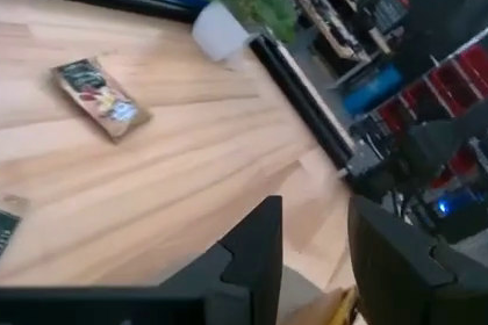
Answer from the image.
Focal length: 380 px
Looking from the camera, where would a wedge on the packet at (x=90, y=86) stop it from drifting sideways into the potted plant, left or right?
right
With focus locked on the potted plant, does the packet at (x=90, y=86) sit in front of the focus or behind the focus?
in front of the focus
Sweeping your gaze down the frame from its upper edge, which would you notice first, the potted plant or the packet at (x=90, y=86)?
the potted plant
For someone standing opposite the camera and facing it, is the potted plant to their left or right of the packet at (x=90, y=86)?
left
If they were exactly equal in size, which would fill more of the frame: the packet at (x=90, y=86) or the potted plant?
the packet
